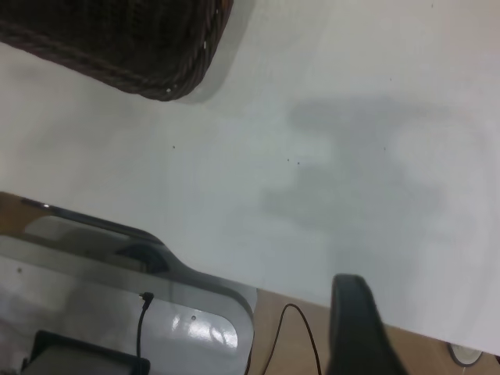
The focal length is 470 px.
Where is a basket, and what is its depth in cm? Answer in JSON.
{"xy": [150, 48], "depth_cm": 41.4}
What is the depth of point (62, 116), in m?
0.446
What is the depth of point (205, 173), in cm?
44.6
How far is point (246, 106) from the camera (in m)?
0.434
